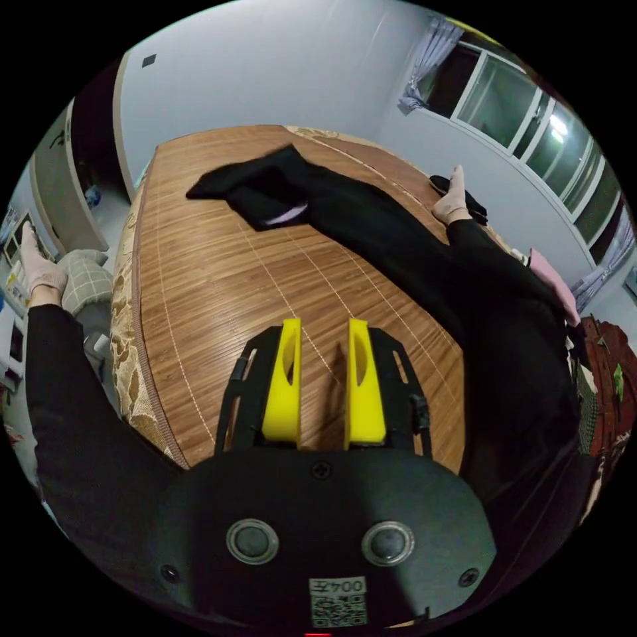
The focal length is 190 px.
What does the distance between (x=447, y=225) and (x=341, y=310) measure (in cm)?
59.1

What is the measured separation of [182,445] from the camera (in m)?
0.135

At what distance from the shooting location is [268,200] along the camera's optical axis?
32.0 cm

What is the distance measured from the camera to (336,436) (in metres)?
0.183

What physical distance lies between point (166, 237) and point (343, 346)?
35.2 cm

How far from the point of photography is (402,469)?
0.145 feet

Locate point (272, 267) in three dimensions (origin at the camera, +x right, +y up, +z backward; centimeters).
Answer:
(-7.3, 8.3, -26.4)

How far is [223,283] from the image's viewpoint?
0.759ft

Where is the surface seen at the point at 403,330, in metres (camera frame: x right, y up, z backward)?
(0.125, -0.009, -0.272)

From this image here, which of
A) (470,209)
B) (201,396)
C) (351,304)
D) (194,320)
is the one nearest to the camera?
(201,396)

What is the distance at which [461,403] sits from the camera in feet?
0.784

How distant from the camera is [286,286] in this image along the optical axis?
25.5 cm

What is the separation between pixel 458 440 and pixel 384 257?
1.092 ft

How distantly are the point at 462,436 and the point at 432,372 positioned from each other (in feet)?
0.407

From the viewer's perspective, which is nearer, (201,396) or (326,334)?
(201,396)

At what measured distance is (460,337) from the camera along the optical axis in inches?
11.42

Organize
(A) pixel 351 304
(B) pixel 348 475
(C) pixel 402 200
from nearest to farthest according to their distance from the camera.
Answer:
(B) pixel 348 475 < (A) pixel 351 304 < (C) pixel 402 200

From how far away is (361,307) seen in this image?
27.1cm

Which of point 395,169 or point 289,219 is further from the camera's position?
point 395,169

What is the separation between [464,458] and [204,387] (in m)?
0.386

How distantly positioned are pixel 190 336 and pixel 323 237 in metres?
0.273

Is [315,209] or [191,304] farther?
[315,209]

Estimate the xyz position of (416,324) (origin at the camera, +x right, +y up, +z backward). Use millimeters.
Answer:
(155, -1, -284)
